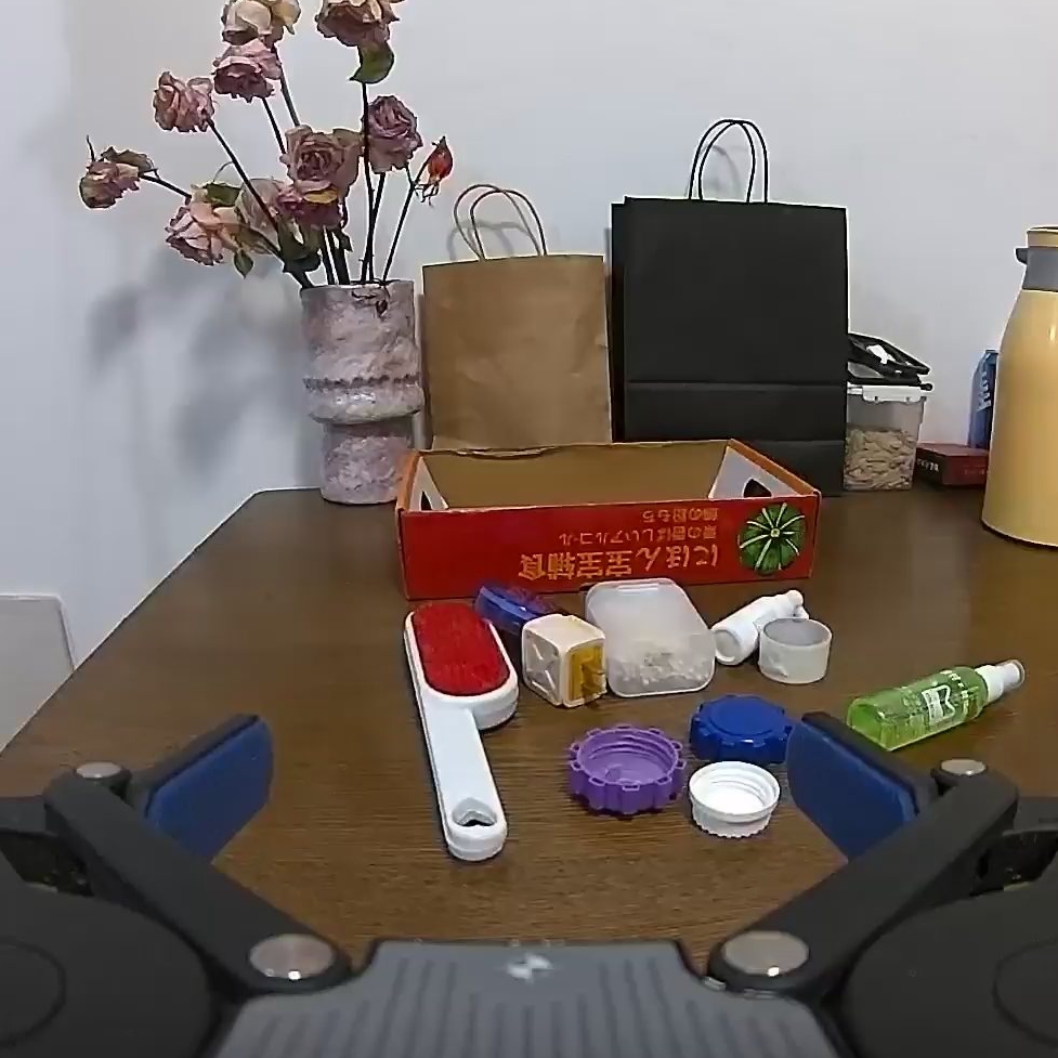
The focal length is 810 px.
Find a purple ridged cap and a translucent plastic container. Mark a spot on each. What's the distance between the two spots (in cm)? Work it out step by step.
Purple ridged cap: at (624, 770), depth ≈ 36.5 cm
Translucent plastic container: at (647, 636), depth ≈ 46.7 cm
Gap in the image plane ≈ 5.5 cm
Depth gap = 46.7 - 36.5 = 10.2 cm
Straight-line distance = √(gap in the image plane² + depth gap²) = √(5.5² + 10.2²) = 11.6 cm
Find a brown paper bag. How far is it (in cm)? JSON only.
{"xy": [516, 345], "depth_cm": 89.6}
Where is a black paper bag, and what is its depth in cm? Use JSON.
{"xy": [729, 330], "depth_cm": 84.9}
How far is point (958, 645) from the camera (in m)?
0.510
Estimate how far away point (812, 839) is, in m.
0.332
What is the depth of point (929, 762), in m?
0.379
